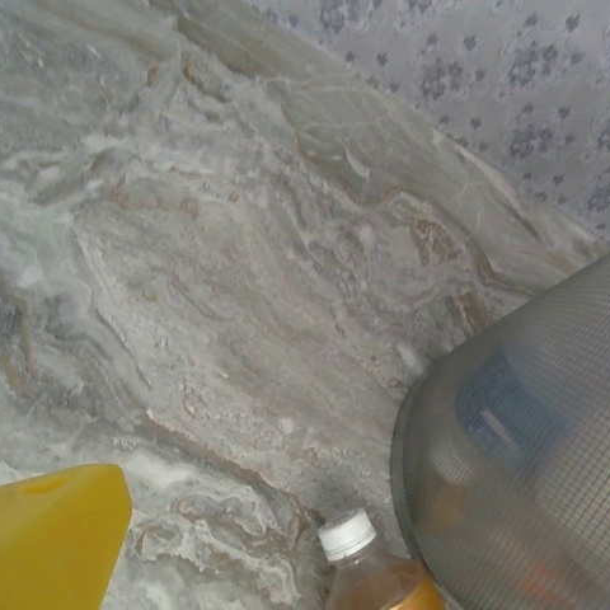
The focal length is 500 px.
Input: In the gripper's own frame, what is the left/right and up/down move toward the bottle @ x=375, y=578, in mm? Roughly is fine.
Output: right by 1 millimeter, down by 180 millimeters
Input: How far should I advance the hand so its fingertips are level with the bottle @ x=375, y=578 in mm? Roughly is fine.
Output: 112 millimeters
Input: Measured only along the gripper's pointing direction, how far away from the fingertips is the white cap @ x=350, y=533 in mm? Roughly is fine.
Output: 125 millimeters
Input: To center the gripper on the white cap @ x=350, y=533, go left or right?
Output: left
